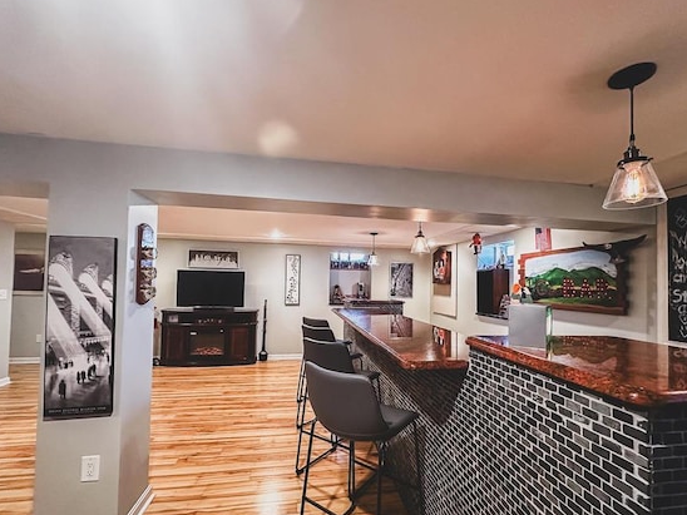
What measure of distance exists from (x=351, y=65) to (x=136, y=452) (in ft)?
7.99

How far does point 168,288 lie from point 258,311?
167cm

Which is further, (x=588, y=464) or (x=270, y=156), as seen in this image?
(x=270, y=156)

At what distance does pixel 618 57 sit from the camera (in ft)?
4.05

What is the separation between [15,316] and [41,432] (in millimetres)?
5540

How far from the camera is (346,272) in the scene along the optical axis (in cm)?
727

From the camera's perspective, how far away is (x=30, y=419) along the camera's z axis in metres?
3.80

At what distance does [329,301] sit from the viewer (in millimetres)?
7138

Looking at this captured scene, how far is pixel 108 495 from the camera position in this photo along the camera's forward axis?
6.44 feet

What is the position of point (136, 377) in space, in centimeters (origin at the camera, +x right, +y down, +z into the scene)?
(-125, 73, 218)

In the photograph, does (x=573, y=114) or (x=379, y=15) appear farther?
(x=573, y=114)

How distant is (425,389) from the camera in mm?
2002

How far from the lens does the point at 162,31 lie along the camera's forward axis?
120 centimetres

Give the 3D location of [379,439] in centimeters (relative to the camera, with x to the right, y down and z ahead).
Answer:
(17, 87, 167)

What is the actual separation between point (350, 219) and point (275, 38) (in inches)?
133

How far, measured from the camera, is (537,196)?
8.86ft

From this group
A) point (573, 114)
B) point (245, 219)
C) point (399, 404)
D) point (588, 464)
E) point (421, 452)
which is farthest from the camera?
point (245, 219)

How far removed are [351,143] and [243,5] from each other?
1072 millimetres

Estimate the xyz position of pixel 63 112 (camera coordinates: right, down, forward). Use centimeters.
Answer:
(-133, -69, 180)

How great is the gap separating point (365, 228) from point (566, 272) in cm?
261

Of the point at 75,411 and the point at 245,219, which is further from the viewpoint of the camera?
the point at 245,219

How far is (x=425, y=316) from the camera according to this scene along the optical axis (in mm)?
7403

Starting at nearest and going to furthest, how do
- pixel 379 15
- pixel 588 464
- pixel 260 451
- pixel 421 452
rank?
pixel 588 464 < pixel 379 15 < pixel 421 452 < pixel 260 451
